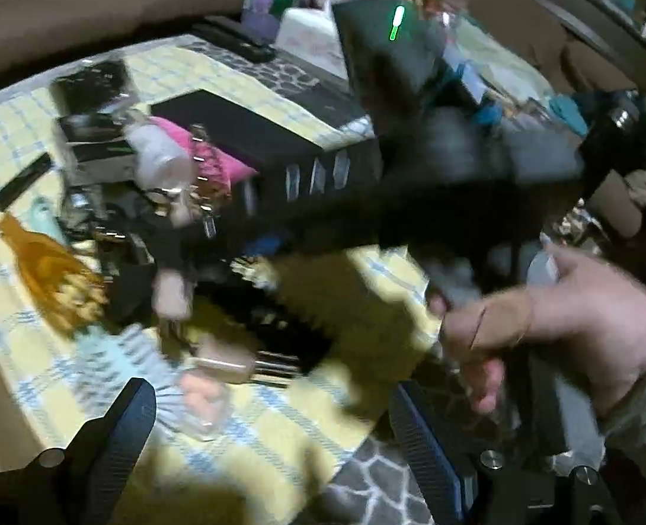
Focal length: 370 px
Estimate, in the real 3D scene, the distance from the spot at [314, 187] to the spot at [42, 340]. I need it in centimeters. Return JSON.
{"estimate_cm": 19.4}
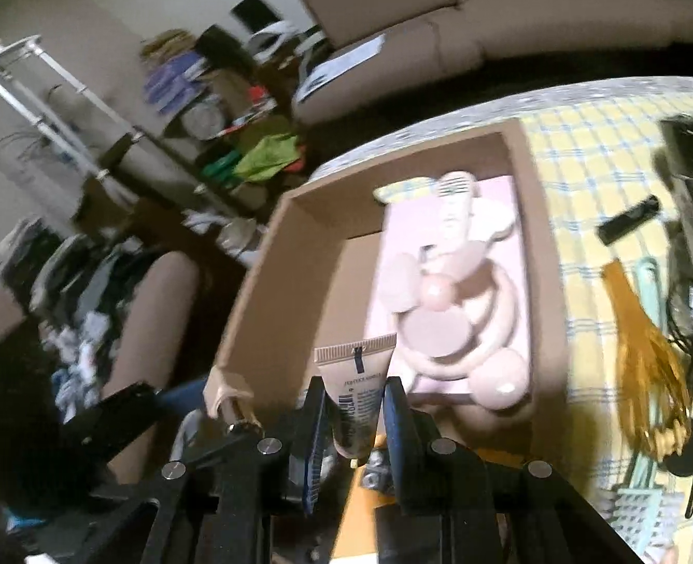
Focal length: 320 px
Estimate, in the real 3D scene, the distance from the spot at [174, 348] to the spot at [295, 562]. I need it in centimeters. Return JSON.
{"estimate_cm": 65.6}
